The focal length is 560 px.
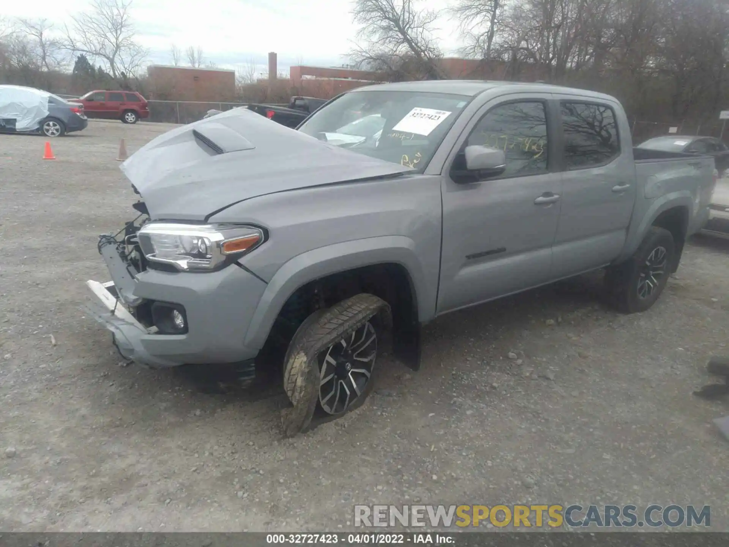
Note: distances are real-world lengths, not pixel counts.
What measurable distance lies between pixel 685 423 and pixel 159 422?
3096 millimetres

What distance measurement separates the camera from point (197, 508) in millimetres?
2480

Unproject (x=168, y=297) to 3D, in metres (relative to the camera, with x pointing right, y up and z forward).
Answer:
(-0.91, -0.11, 2.58)

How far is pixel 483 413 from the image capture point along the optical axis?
3340 mm

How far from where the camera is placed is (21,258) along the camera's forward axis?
215 inches

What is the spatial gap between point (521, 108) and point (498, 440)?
2.18m

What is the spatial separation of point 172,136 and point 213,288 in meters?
1.43

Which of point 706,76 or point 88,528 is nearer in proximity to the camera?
point 88,528

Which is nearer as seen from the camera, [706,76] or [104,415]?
[104,415]

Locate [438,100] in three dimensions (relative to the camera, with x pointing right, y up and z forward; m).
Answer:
(0.48, 1.14, 3.65)

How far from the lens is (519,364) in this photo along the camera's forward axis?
3.98m

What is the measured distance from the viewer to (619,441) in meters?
3.16

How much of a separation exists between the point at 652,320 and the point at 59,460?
15.2 ft

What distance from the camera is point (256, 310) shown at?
102 inches

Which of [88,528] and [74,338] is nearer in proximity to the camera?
[88,528]

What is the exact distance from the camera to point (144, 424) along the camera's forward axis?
119 inches

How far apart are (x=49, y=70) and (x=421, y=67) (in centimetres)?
2795

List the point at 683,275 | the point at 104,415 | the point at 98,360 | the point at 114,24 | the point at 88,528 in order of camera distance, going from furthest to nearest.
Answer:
the point at 114,24 → the point at 683,275 → the point at 98,360 → the point at 104,415 → the point at 88,528

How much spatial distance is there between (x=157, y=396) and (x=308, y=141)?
1.74m

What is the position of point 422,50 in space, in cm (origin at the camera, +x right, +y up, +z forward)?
(315, 1205, 3008)

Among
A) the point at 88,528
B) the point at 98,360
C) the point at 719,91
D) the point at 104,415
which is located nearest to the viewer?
the point at 88,528

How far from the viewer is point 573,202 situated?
3975 mm

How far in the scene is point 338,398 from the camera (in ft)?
10.3
